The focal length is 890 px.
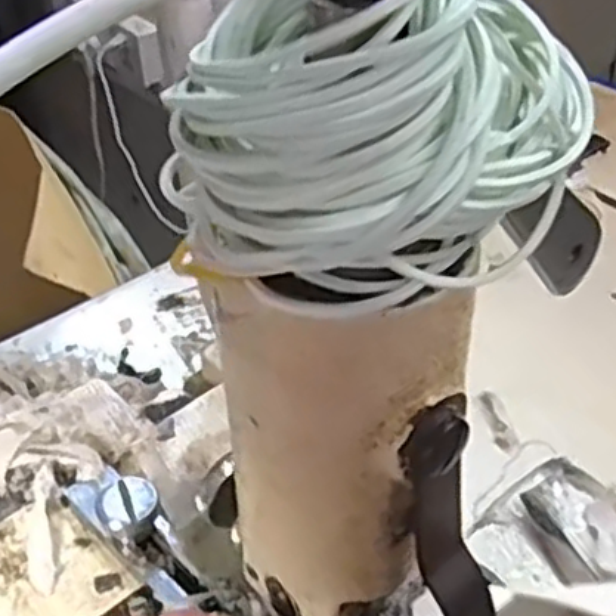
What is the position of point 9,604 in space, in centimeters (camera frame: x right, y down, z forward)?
(-9.6, 9.5, 28.9)

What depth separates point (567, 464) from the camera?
324mm

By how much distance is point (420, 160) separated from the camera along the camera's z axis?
12.6cm

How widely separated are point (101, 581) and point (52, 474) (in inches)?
1.86

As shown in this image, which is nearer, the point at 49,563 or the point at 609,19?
the point at 49,563

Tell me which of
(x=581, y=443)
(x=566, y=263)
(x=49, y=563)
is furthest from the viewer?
(x=581, y=443)

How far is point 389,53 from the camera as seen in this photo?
0.410 ft

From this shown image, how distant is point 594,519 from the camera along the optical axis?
12.10 inches

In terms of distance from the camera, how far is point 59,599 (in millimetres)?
290

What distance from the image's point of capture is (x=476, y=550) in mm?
303

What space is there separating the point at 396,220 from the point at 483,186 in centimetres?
1.6

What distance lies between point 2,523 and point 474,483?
168mm

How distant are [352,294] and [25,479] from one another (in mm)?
220

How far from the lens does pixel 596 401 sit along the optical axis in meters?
0.35

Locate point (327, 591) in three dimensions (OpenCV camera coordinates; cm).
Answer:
(0.4, 6.4, 20.2)

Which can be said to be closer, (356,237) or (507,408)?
(356,237)

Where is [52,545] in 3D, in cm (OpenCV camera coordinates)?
(-8.6, 8.0, 30.3)

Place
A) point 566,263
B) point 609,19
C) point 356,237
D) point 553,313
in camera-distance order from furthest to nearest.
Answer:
point 609,19 → point 553,313 → point 566,263 → point 356,237

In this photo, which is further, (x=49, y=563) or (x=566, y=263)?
(x=49, y=563)

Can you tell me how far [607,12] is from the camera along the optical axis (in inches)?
28.57

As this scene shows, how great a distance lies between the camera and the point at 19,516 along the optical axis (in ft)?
1.03

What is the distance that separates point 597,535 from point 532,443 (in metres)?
0.04

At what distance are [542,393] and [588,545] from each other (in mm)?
68
